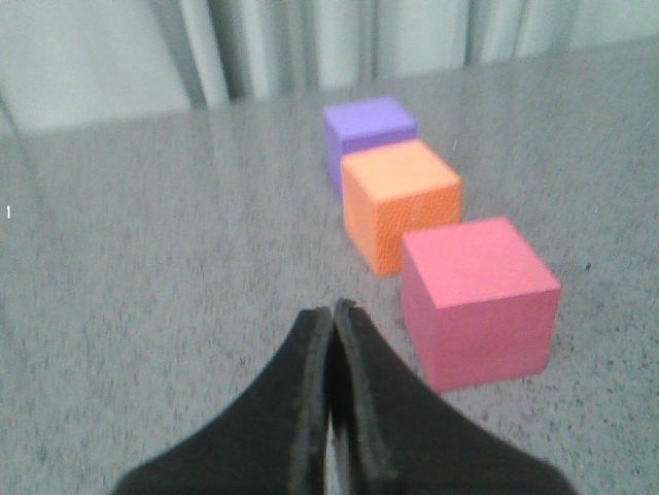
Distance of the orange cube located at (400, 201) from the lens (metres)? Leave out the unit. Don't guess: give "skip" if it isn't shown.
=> 0.307
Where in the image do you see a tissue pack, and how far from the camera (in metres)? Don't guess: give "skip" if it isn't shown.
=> skip
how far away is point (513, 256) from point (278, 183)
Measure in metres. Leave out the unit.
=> 0.248
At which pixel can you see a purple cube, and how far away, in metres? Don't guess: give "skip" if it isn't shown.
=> (367, 129), 0.387 m
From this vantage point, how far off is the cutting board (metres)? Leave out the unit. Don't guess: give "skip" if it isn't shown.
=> skip
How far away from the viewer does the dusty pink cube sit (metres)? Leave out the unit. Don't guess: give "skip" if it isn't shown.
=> 0.229
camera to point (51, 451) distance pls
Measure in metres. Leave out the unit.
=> 0.248
